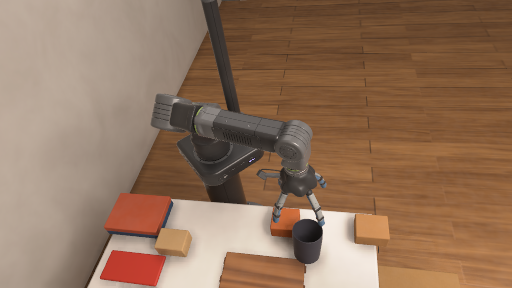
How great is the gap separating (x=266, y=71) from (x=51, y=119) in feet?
6.217

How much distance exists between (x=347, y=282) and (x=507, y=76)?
2.502 metres

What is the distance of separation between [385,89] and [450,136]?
633 millimetres

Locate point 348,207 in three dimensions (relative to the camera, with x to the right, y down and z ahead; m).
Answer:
(0.565, 0.388, 2.078)

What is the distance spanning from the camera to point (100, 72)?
200.3cm

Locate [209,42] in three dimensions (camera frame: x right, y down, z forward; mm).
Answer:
(-488, -1065, 3570)

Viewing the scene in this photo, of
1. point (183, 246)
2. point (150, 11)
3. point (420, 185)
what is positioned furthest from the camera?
point (150, 11)

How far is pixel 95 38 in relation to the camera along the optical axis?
6.391 ft

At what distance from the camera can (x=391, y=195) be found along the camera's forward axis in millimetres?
2097

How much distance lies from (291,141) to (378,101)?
7.070 ft

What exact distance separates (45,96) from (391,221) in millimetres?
1949

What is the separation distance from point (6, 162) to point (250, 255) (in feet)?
3.621

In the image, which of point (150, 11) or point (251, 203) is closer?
point (251, 203)

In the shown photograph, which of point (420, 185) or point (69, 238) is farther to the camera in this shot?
point (420, 185)

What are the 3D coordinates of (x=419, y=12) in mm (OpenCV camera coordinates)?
(1665, -1339, 3464)

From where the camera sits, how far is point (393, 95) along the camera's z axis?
2692 mm

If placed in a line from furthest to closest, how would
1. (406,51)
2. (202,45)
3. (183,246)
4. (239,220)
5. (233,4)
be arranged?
(233,4), (202,45), (406,51), (239,220), (183,246)

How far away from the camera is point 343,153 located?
7.752ft

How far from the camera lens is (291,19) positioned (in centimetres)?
368.3

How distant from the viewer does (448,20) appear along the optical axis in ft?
10.838

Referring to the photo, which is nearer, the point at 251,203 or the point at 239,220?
the point at 239,220

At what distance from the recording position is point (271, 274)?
3.754 feet

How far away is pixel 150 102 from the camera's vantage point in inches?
101.84
